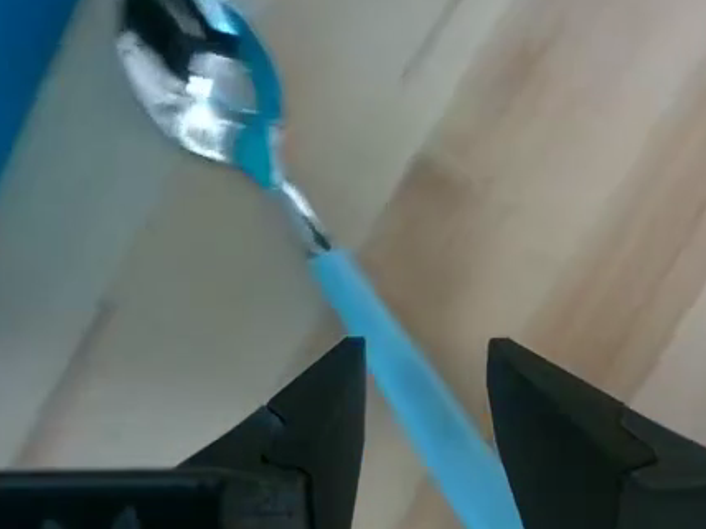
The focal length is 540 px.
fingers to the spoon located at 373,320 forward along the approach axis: 0.013 metres
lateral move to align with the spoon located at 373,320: 0.011 metres left
